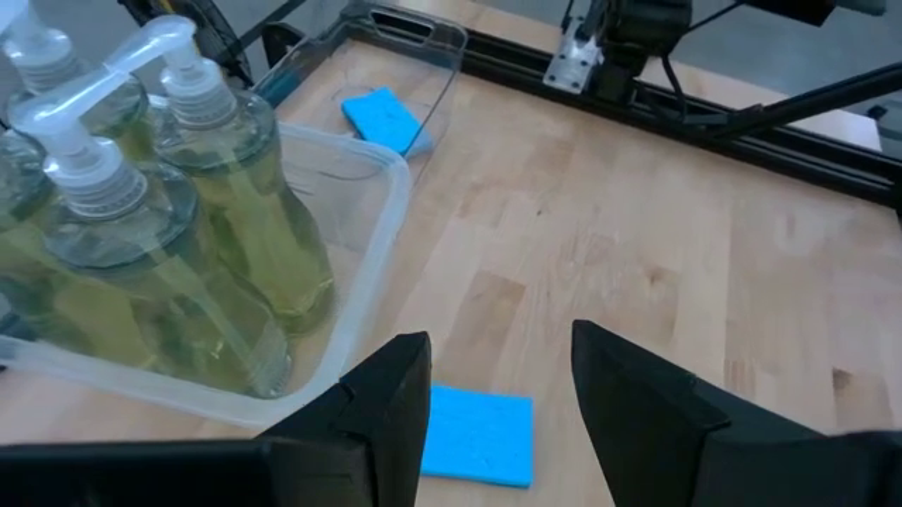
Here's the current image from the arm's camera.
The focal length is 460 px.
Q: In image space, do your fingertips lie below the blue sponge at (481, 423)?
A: No.
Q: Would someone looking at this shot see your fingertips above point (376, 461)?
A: Yes.
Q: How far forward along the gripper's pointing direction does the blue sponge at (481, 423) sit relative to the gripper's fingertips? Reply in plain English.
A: The axial distance from the jaws to the blue sponge at (481, 423) is 0.181 m.
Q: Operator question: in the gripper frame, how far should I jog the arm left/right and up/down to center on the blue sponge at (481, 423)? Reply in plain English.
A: To center the blue sponge at (481, 423) on the tool axis, the gripper moves 0.009 m to the right and 0.176 m down.
